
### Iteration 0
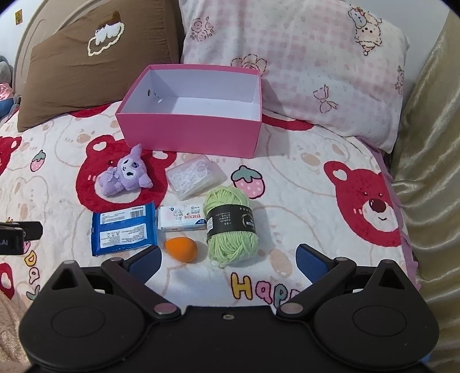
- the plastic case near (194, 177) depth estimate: 0.353 m

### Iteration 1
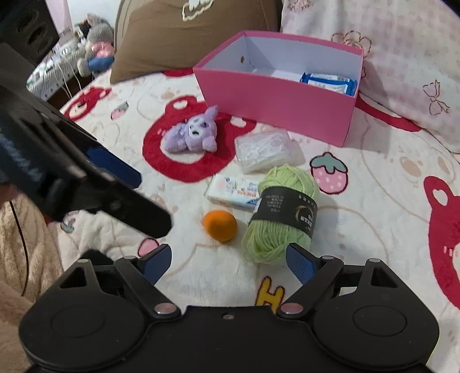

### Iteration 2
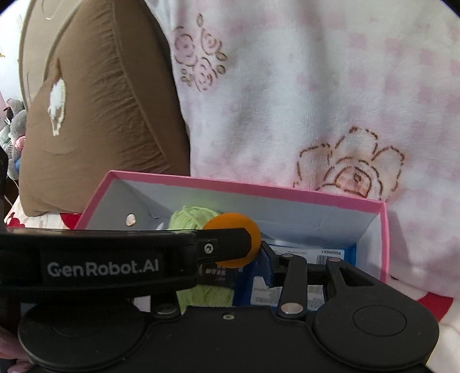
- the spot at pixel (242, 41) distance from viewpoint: 0.114 m
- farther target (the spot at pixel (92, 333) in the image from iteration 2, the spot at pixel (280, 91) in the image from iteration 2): the spot at pixel (280, 91) in the image from iteration 2
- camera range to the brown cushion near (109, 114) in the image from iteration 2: 0.196 m

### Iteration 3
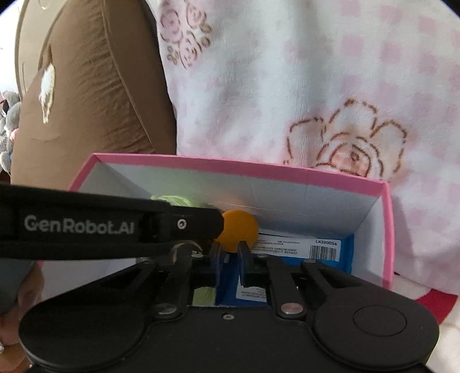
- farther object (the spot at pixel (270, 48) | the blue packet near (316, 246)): the blue packet near (316, 246)
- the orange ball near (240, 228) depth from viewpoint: 0.162 m
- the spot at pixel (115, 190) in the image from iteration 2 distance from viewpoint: 0.212 m

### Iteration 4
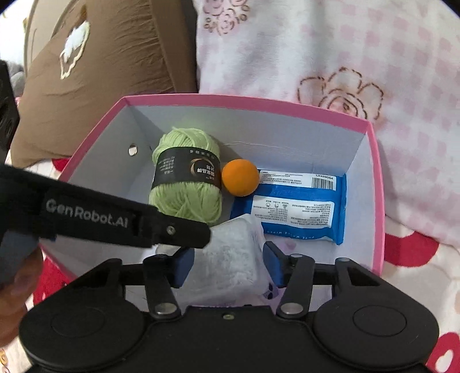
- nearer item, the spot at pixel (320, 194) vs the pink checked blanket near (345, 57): the pink checked blanket near (345, 57)
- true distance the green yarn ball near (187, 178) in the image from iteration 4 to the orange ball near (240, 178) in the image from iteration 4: 0.048 m
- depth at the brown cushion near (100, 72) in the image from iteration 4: 0.210 m
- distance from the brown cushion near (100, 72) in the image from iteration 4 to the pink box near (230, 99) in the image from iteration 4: 0.194 m
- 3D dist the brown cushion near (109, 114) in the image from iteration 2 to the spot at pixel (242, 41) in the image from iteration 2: 0.162 m
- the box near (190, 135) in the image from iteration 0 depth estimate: 0.357 m
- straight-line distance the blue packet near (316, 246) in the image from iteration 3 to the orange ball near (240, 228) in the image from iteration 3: 0.063 m
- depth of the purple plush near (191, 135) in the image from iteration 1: 0.319 m
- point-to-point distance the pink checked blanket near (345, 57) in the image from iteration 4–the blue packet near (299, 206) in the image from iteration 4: 0.145 m
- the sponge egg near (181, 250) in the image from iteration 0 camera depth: 0.283 m
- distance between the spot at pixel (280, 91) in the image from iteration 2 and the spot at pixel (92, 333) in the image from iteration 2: 0.154 m
